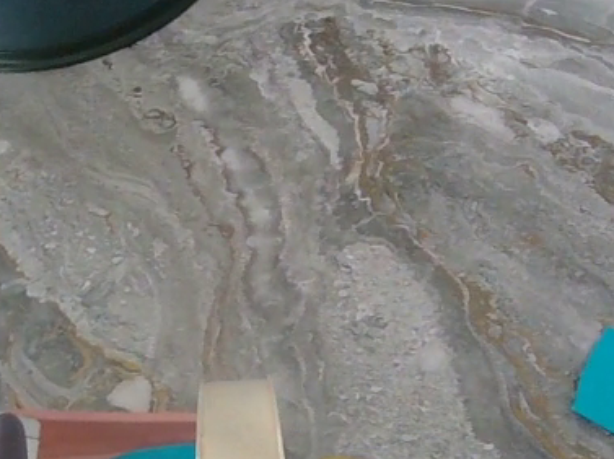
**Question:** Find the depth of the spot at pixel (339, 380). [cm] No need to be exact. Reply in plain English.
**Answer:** Approximately 26 cm.

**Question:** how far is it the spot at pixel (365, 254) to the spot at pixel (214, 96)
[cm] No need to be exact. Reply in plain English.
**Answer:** About 13 cm apart.

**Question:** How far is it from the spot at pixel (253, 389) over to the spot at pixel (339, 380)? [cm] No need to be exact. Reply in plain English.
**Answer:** It comes to 9 cm.

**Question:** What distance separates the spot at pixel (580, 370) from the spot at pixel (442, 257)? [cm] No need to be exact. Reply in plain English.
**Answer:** Around 7 cm.

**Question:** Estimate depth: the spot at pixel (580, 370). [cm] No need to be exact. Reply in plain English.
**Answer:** Roughly 26 cm.

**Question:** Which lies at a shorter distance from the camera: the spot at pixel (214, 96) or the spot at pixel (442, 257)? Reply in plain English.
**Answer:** The spot at pixel (442, 257).

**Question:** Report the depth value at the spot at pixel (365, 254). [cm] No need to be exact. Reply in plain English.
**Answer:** It's about 30 cm away.

